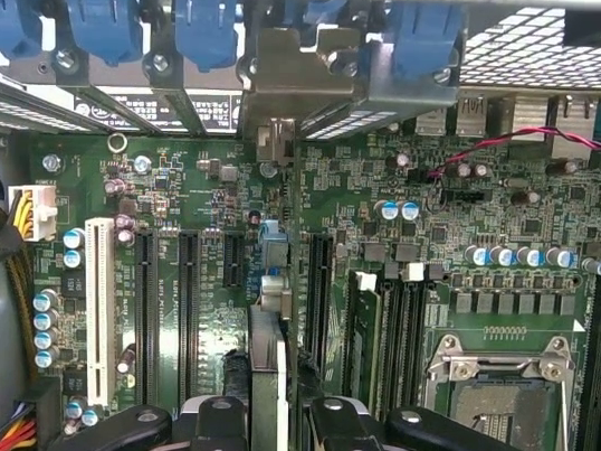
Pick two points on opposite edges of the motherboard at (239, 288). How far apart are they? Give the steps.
Actual span ~ 27.4 cm
Edge pixels: (34, 279), (592, 304)
Span in the image = sqrt((592 - 34)**2 + (304 - 279)**2) = 559 px
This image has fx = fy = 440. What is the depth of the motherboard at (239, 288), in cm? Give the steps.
Distance from the camera = focal length * actual span / span in the image = 440 * 27.4 / 559 = 21.6 cm
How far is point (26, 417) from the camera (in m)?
0.189
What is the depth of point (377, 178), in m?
0.207
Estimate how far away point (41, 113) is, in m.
0.137
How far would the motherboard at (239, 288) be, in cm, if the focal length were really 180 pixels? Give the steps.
Distance from the camera = focal length * actual span / span in the image = 180 * 27.4 / 559 = 8.8 cm
